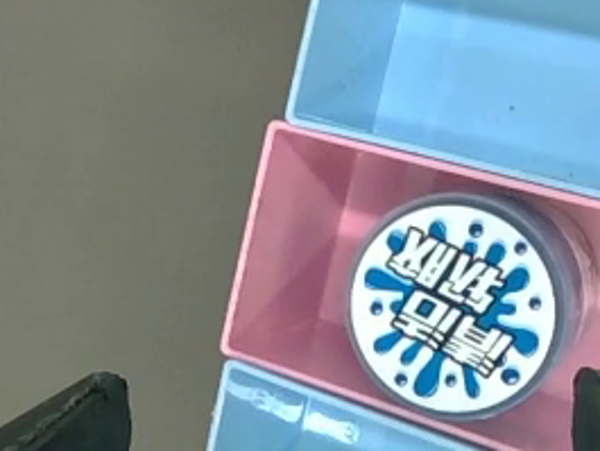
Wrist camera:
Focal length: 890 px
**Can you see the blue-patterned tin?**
Yes

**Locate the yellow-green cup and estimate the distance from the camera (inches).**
This image doesn't seem to have a yellow-green cup in it.

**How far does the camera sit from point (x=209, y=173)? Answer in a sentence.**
Point (x=209, y=173) lies at roughly 14.2 inches from the camera.

